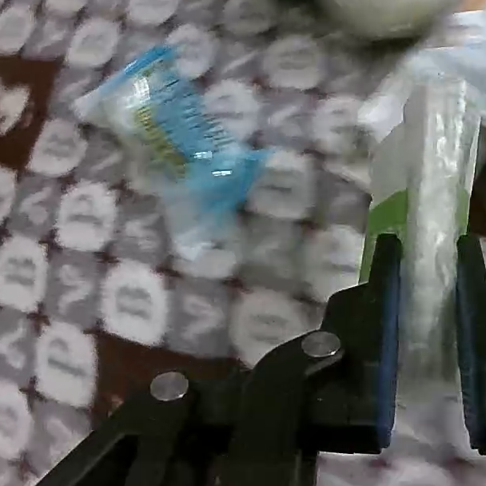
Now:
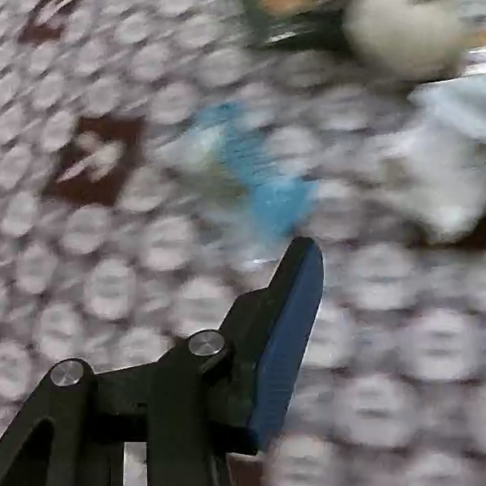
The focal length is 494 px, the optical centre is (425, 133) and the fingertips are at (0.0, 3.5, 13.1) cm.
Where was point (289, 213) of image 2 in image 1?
[239, 188]
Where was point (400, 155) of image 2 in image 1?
[367, 125]
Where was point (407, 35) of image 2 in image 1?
out of view
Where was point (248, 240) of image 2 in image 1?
[189, 219]
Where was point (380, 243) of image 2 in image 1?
[338, 225]
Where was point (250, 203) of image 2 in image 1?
[191, 175]
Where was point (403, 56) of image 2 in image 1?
[376, 11]
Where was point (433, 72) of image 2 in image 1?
[403, 32]
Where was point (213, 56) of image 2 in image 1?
out of view
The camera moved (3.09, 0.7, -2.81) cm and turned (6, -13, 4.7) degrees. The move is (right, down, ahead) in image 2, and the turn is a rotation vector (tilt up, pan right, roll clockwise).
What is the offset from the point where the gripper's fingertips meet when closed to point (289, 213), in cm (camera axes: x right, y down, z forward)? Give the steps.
Same point in image 1: (239, 188)
Lens distortion: large, but it mostly cancels out here
Without the rotation = (239, 188) rotated by (-6, 13, -4.7) degrees = (364, 247)
Shift in x = 364 - 289 = 75 px
Pixels from centre = 364 - 425 = -61 px
Depth = (focal length · move right - pixels from centre · move ahead) / shift = (494 · 3.09 - (-61) · (-2.81)) / 75 = (1526.46 - 171.41) / 75 = 1355.05 / 75 = 18.1 cm
Right of the camera = (x - centre x) · depth / focal length = (289 - 425) · 18.1 / 494 = -5.0 cm
Down from the camera = (y - centre y) · depth / focal length = (213 - 133) · 18.1 / 494 = 2.9 cm
Offset = (right, down, depth) - fingertips = (-5.0, 2.9, 18.1) - (0.0, 3.5, 13.1) = (-5.0, -0.6, 5.0) cm
Between the fingers? no
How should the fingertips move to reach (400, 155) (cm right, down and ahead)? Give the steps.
Same point in image 1: (367, 125)
Lens distortion: small
Without the rotation = (367, 125) rotated by (-6, 13, -4.7) degrees = (481, 177)
Shift in x = 481 - 400 = 81 px
Pixels from centre = 481 - 425 = 56 px
Depth = (focal length · move right - pixels from centre · move ahead) / shift = (494 · 3.09 - 56 · (-2.81)) / 81 = (1526.46 - (-157.36)) / 81 = 1683.82 / 81 = 20.8 cm
Right of the camera = (x - centre x) · depth / focal length = (400 - 425) · 20.8 / 494 = -1.1 cm
Down from the camera = (y - centre y) · depth / focal length = (155 - 133) · 20.8 / 494 = 0.9 cm
Offset = (right, down, depth) - fingertips = (-1.1, 0.9, 20.8) - (0.0, 3.5, 13.1) = (-1.1, -2.6, 7.7) cm
Between the fingers? no
